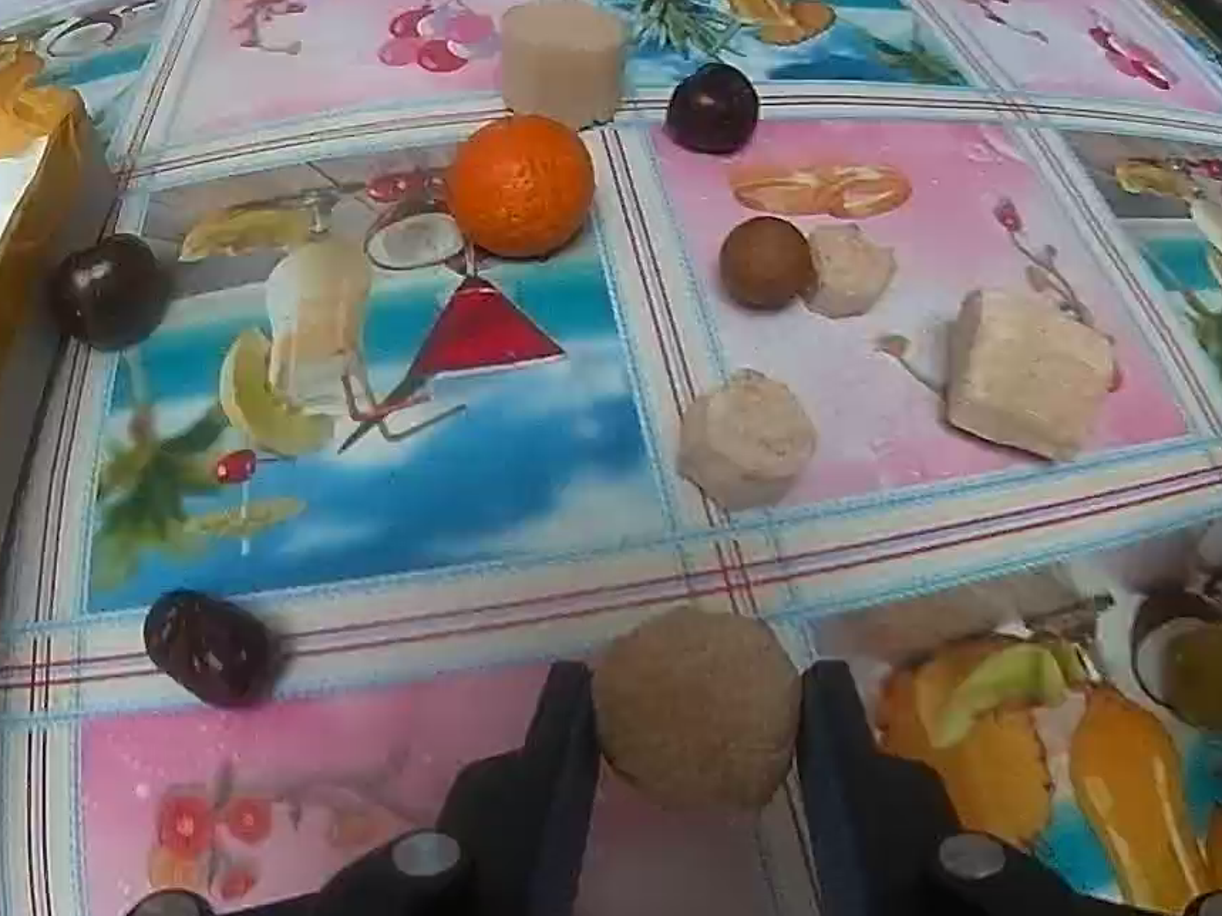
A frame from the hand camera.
<question>Return the name of the smaller real object: the brown fruit at pixel (766, 262) or the orange at pixel (521, 185).</question>
<answer>The brown fruit</answer>
<question>Which way, left or right, should the brown fruit at pixel (766, 262) be dragged across the image to reach the orange at pixel (521, 185)?</question>
<answer>Left</answer>
